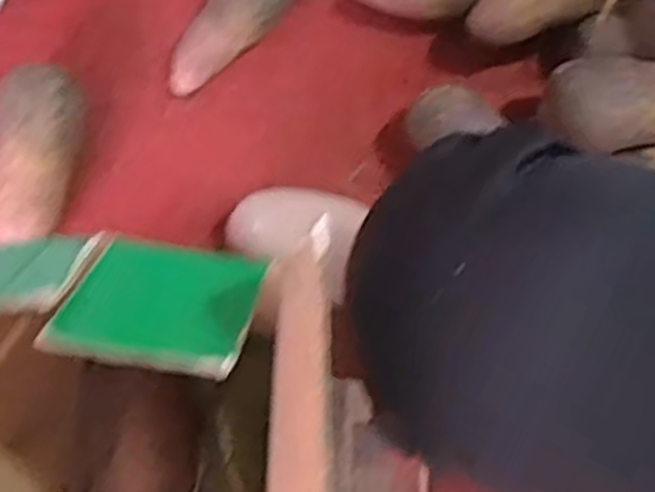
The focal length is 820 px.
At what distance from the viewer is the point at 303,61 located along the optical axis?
2.448 feet

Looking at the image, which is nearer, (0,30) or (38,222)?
(38,222)

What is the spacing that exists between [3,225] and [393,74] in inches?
14.05

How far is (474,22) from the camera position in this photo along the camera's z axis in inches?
26.56

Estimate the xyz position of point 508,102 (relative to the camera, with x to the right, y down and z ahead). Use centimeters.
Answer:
(16.3, -12.9, 73.1)

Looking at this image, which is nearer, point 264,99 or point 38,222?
point 38,222

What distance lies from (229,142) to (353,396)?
486mm

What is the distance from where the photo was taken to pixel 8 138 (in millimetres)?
657

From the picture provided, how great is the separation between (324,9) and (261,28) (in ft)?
0.218

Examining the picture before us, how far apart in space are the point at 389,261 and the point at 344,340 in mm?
31

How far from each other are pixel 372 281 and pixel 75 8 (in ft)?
1.924

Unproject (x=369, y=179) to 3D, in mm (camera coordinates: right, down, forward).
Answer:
(36, -57, 696)

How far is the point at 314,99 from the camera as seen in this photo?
29.59 inches

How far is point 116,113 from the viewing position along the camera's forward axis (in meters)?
0.708

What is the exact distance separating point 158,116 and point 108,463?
33.3cm

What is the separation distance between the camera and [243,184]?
73.8 cm

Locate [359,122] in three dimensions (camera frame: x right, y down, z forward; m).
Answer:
(0.029, -0.114, 0.756)

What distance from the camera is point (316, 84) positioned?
0.750 metres

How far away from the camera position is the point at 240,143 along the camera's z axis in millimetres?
742

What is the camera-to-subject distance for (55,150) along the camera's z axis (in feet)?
2.205
